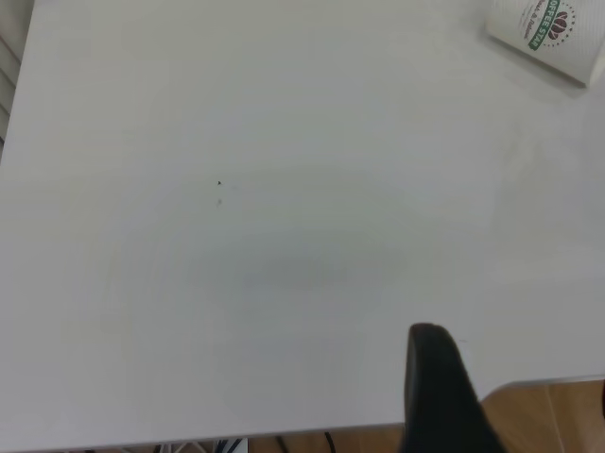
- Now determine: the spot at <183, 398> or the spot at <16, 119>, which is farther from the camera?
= spot at <16, 119>
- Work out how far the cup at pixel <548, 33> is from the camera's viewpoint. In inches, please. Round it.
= 22
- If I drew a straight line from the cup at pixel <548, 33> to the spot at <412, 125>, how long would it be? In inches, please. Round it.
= 6
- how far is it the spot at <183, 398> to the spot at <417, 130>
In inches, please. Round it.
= 13
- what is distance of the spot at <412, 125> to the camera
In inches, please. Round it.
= 23
